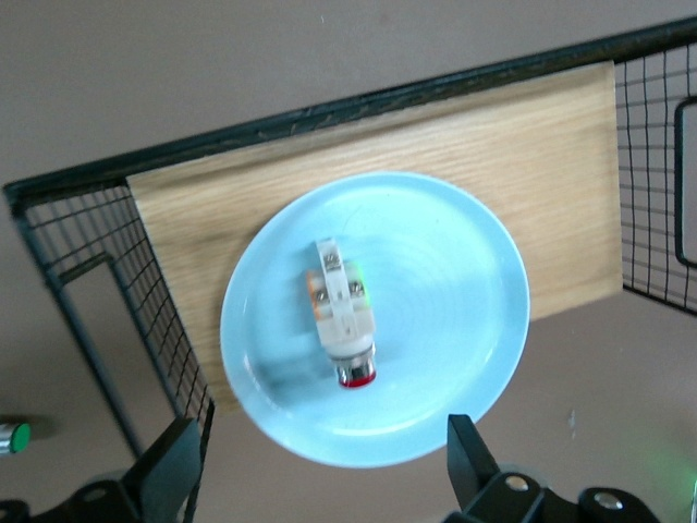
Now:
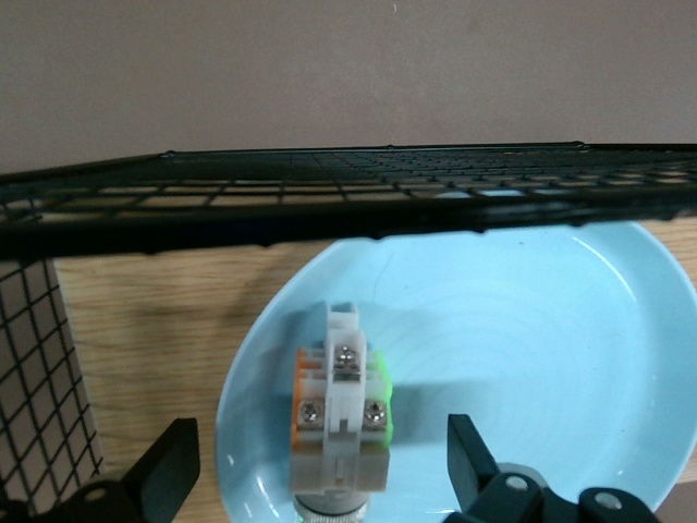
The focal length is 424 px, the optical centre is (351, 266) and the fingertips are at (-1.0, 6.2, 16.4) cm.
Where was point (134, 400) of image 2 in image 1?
[202, 301]
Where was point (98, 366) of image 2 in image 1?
[177, 281]
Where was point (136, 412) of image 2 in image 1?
[205, 309]
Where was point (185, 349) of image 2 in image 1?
[227, 261]
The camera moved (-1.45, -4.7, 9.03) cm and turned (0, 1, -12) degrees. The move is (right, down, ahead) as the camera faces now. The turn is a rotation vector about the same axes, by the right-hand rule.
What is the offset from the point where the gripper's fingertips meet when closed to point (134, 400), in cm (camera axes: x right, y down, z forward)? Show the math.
Match in image 1: (202, 301)
Lens distortion: small
Without the rotation = (202, 301) rotated by (0, -1, 12) degrees = (190, 269)
Shift in y = 269 - 400 = -131 px
Pixels from centre = 269 - 266 = 3 px
Depth = (focal length * move down - pixels from centre * move ahead) / shift = (424 * (-4.7) - 3 * 9.03) / (-131) = (-1992.8 - 27.09) / (-131) = -2019.89 / (-131) = 15.4 cm
Right of the camera = (x - centre x) * depth / focal length = (134 - 351) * 15.4 / 424 = -7.9 cm
Down from the camera = (y - centre y) * depth / focal length = (400 - 266) * 15.4 / 424 = 4.9 cm
Offset = (right, down, depth) - fingertips = (-7.9, 4.9, 15.4) - (-1.0, 6.2, 16.4) = (-6.9, -1.3, -1.0) cm
Between the fingers? no
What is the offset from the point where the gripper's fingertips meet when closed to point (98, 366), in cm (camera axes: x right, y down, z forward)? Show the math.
Match in image 1: (177, 281)
Lens distortion: small
Without the rotation = (177, 281) rotated by (0, -1, 12) degrees = (169, 244)
Shift in y = 244 - 366 = -122 px
Pixels from centre = 244 - 266 = -22 px
Depth = (focal length * move down - pixels from centre * move ahead) / shift = (424 * (-4.7) - (-22) * 9.03) / (-122) = (-1992.8 - (-198.66)) / (-122) = -1794.14 / (-122) = 14.7 cm
Right of the camera = (x - centre x) * depth / focal length = (98 - 351) * 14.7 / 424 = -8.8 cm
Down from the camera = (y - centre y) * depth / focal length = (366 - 266) * 14.7 / 424 = 3.5 cm
Offset = (right, down, depth) - fingertips = (-8.8, 3.5, 14.7) - (-1.0, 6.2, 16.4) = (-7.8, -2.7, -1.7) cm
Between the fingers? no
